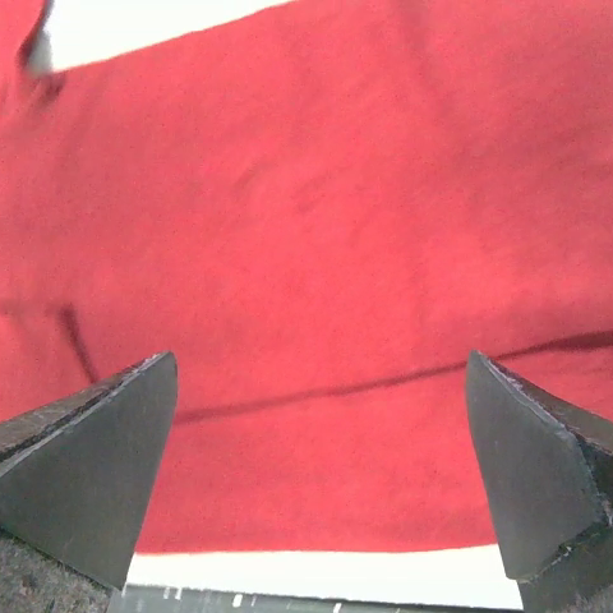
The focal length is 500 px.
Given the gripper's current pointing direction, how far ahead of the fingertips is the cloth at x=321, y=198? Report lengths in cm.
~16.3 centimetres
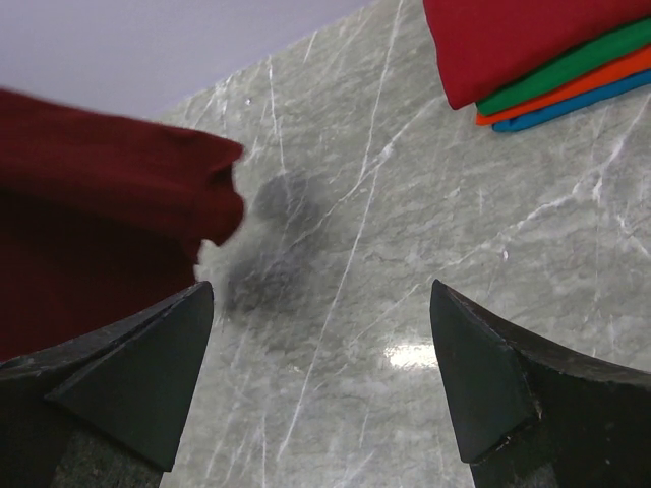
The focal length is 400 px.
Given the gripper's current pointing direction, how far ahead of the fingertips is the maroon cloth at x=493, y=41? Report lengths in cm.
~26.8 centimetres
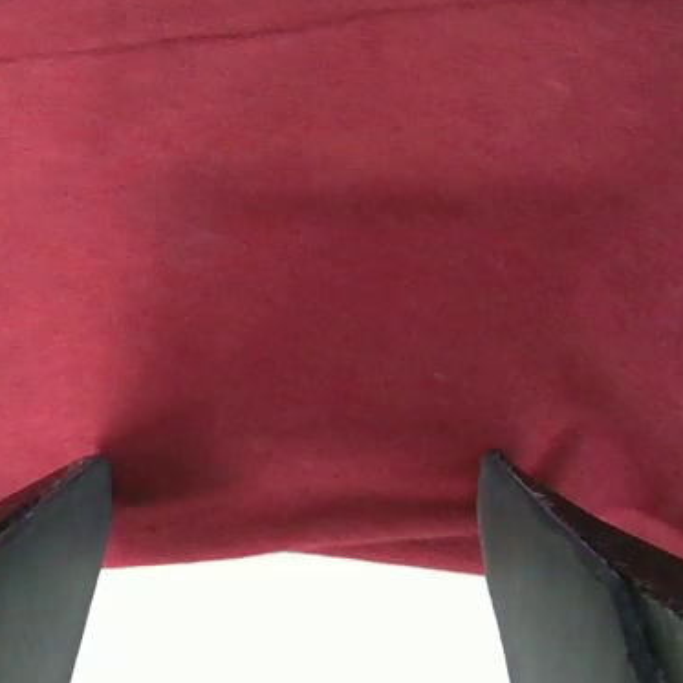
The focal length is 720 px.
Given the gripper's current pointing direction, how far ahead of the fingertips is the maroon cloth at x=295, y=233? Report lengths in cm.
~2.1 centimetres
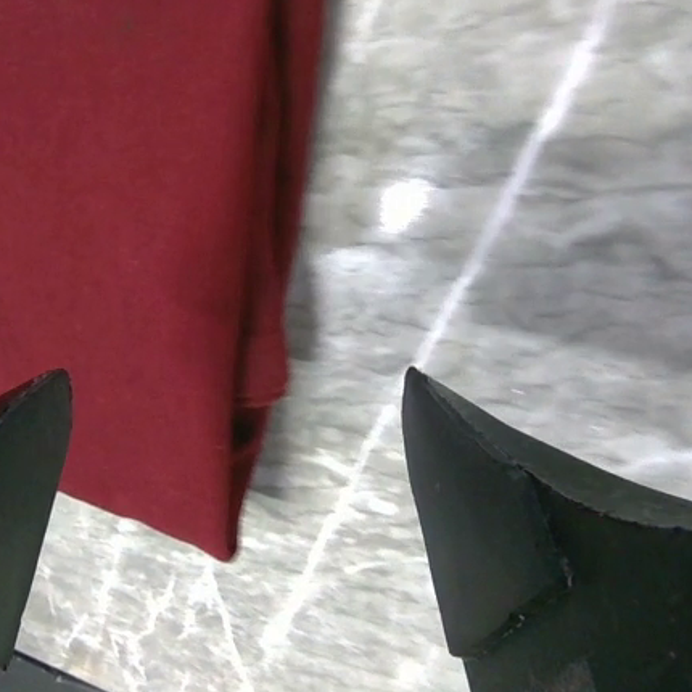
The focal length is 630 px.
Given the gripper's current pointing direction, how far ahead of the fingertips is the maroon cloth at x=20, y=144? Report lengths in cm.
~7.2 centimetres
